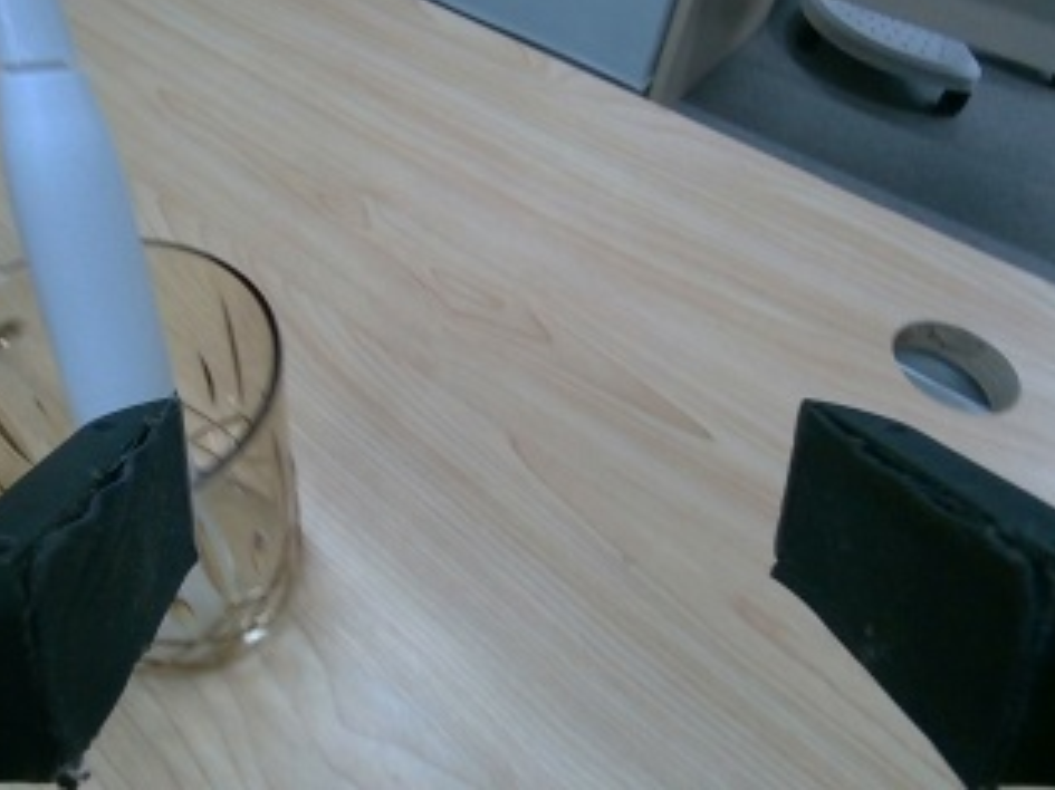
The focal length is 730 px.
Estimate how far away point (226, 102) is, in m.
0.374
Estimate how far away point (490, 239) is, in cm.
32.4
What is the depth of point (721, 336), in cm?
29.8
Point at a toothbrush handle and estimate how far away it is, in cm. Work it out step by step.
Position in the image: (75, 222)
Endpoints: (16, 209), (126, 181)
Size in the image = sqrt((126 - 16)^2 + (209 - 181)^2) = 114 px
Physical size ≈ 2.2 cm
Depth = focal length * physical size / size in the image = 730 * 2.2 / 114 = 14.1 cm
